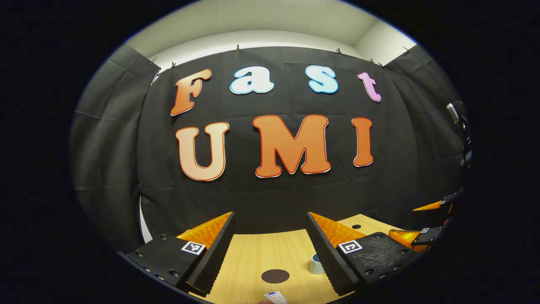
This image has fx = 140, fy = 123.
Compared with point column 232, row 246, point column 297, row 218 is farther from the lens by 261 millimetres.
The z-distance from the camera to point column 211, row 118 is 784 millimetres.
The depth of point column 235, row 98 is 796 millimetres.
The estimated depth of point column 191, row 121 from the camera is 778 millimetres.
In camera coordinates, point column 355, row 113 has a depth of 841 millimetres.
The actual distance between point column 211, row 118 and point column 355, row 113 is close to 1036 millimetres.
